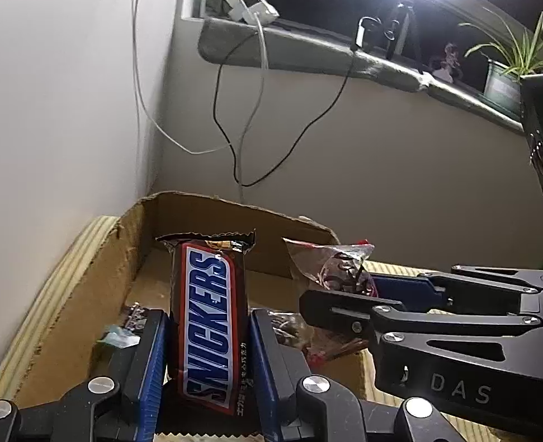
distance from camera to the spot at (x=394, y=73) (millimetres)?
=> It's roughly 578 millimeters from the lens.
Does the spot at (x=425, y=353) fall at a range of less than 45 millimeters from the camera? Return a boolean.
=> False
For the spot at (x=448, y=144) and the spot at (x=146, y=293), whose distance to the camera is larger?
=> The spot at (x=448, y=144) is more distant.
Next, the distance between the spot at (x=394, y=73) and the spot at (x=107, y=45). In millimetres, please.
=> Estimated: 501 millimeters.
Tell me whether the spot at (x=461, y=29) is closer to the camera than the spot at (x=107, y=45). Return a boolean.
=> False
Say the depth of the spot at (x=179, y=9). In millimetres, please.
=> I'd say 506 millimeters.
